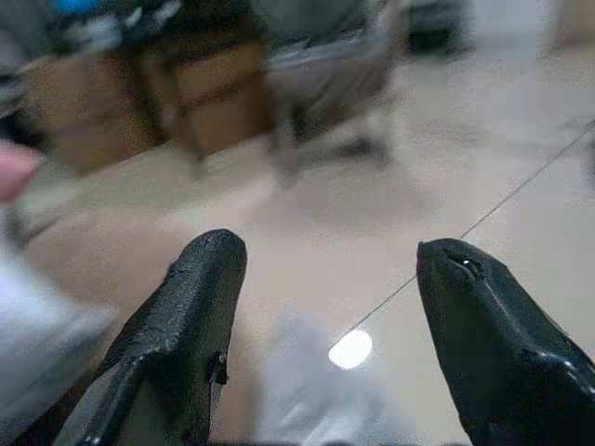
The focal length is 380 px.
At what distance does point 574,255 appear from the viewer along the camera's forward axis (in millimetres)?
896

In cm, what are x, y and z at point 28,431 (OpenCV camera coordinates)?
(-20.5, 15.7, 28.9)

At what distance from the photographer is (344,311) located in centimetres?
87.6

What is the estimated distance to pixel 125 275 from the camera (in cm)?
47.0

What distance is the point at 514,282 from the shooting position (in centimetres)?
7.3

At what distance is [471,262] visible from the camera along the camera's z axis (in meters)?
0.08

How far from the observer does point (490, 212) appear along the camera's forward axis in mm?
1079

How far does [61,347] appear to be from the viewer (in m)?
0.26

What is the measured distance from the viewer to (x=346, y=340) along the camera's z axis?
815 millimetres

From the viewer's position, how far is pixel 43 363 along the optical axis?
0.25 meters

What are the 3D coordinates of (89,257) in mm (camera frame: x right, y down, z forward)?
(-287, 47, 517)

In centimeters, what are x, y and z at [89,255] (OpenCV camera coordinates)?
(-29.0, 4.4, 52.3)
